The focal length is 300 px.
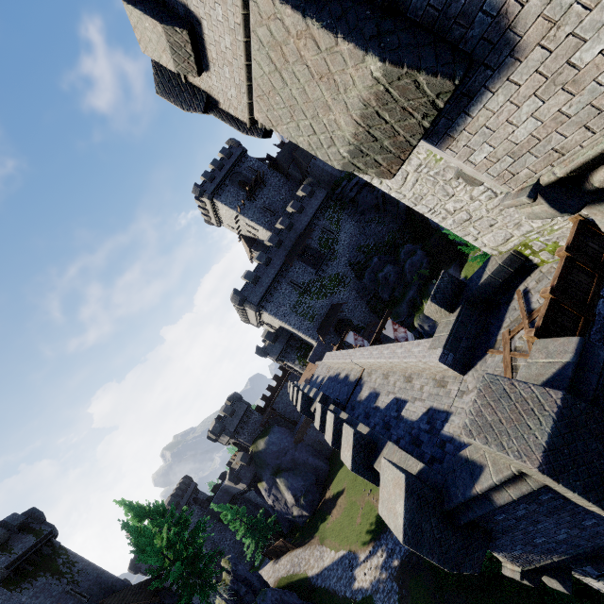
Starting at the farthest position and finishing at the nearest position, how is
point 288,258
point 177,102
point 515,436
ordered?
point 288,258 → point 177,102 → point 515,436

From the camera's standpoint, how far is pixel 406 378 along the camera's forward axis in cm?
1366

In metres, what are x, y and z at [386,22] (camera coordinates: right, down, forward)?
(0.66, -2.20, 2.37)

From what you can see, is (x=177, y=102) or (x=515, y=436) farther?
(x=177, y=102)

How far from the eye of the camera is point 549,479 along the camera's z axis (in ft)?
15.2

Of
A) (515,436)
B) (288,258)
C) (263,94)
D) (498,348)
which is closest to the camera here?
(263,94)

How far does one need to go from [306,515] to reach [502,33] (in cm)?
4862

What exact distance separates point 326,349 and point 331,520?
19.3 meters

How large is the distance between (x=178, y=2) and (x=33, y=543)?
4077 cm

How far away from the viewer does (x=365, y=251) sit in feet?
140

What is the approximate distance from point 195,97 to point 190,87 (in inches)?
12.8

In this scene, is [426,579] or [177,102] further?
[426,579]

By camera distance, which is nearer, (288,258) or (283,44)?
(283,44)

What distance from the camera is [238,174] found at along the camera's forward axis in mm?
49250

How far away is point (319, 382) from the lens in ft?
99.3

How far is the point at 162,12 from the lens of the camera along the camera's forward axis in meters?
7.70

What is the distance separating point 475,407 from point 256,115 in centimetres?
615

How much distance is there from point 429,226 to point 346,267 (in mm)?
12201

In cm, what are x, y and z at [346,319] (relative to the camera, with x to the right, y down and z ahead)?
(612, 238, 4125)

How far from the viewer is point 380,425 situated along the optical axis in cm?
1345

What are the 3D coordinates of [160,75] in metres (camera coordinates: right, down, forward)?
(-4.63, -7.42, 9.91)

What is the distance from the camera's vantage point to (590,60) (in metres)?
2.10

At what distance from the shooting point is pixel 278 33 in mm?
2520
